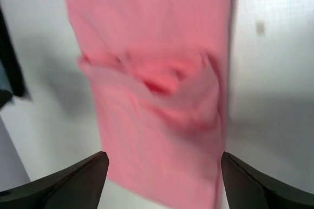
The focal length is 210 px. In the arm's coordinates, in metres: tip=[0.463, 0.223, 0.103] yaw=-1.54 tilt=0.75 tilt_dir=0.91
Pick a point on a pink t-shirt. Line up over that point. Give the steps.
Pink t-shirt: pixel (157, 108)
Going straight down, the gripper lands at: (212, 123)
Error right in the image ≈ -0.067 m
Error up in the image ≈ 0.002 m
Image right, in the arm's axes = (cos(yaw), sin(yaw)) = (cos(-1.54), sin(-1.54)) = (0.031, -1.000)
Image up, in the arm's axes = (-sin(yaw), cos(yaw)) = (1.000, 0.031)
Move = error right * image right + error up * image up = -0.067 * (0.031, -1.000) + 0.002 * (1.000, 0.031) = (0.000, 0.067) m
Target = tip + move = (0.463, 0.223) + (0.000, 0.067) = (0.463, 0.290) m
Length of the move = sqrt(0.000^2 + 0.067^2) = 0.067 m
Lined up before moving (within 0.02 m)? 0.067 >= 0.02, so no
